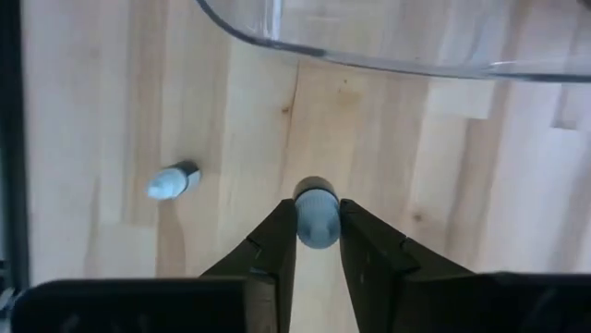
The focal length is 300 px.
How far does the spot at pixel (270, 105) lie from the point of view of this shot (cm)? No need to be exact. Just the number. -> 20
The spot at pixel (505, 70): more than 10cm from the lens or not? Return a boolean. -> True
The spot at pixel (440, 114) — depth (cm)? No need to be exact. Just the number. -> 20
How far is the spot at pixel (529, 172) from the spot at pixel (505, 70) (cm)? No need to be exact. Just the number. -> 7
